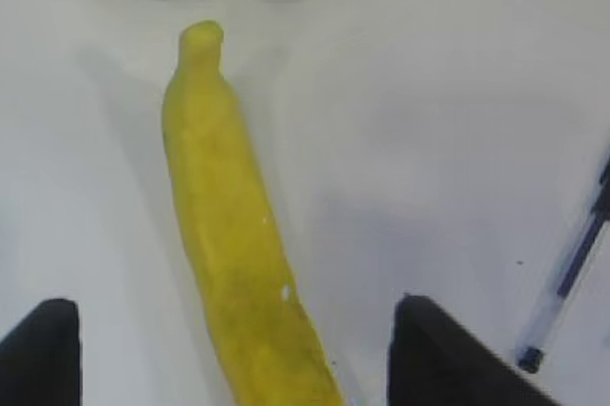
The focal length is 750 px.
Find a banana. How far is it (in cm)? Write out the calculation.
Location: (267, 342)
Opposite edges: (203, 310), (294, 280)
Apparent size = √((294 − 203)² + (310 − 280)²) = 96 px
Actual size ≈ 3.8 cm
Depth = focal length × actual size / apparent size = 750 × 3.8 / 96 = 29.7 cm
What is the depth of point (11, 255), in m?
0.33
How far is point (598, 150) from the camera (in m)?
0.37
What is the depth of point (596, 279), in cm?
34.7
